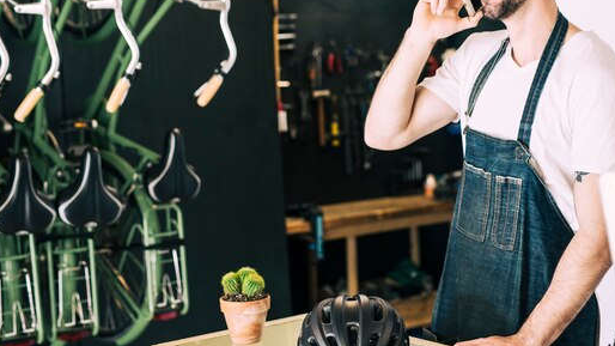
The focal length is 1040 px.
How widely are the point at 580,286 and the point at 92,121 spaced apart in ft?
9.32

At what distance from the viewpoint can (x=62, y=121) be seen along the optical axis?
4704 mm

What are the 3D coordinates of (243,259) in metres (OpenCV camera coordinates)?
(-0.33, 0.45, 5.44)

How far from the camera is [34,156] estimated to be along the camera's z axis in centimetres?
459

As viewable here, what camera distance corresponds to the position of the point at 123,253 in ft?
16.1

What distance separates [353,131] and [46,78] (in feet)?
13.1

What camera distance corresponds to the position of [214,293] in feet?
17.5

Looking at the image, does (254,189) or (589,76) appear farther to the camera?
(254,189)

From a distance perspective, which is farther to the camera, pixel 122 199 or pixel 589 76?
pixel 122 199

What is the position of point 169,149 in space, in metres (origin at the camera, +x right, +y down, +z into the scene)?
(-0.62, -0.11, 4.71)

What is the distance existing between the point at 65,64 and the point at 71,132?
32 centimetres

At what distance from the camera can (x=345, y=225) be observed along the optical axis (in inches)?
275

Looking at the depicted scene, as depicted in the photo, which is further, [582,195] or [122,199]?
[122,199]

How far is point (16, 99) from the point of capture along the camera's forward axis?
4.63 meters

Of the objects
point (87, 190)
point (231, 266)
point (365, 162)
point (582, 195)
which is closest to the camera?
point (582, 195)

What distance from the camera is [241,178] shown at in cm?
541

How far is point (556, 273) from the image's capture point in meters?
2.48

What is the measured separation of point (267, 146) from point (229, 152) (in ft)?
0.81

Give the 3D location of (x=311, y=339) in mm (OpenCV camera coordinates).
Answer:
(10, 376, 2353)

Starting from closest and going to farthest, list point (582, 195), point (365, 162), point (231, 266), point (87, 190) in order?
point (582, 195)
point (87, 190)
point (231, 266)
point (365, 162)

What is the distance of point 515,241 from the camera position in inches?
106

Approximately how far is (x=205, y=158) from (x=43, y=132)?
0.91 m

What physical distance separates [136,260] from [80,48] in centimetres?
103
